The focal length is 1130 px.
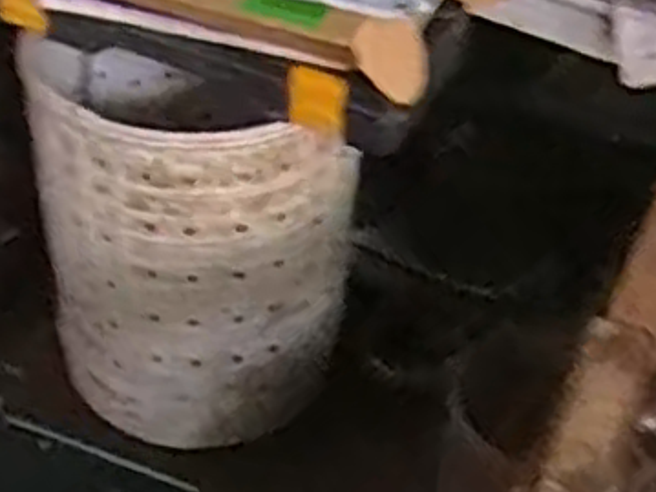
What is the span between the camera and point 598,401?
61.1cm

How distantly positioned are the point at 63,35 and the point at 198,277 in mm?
197

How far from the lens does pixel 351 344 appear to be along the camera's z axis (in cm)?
103.2

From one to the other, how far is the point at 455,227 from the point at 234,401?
0.284 meters

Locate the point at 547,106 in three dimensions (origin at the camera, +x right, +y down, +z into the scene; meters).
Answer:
(0.198, -0.126, 1.020)

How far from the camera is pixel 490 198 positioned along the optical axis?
107.0 cm

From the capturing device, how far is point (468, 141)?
103.8cm

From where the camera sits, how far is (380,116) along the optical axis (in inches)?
28.05

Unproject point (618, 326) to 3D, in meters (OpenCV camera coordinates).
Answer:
(0.166, 0.045, 0.658)

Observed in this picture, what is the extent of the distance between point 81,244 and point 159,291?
6.7 centimetres

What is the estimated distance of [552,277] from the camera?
109.5 centimetres

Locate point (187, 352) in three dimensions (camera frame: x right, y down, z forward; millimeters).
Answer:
(-109, 81, 892)

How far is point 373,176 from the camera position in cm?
106.0

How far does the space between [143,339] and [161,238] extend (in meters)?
0.126

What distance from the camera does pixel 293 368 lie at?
94.3 centimetres

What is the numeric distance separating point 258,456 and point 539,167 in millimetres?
366

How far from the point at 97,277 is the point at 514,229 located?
423 mm

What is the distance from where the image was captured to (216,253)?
2.660ft
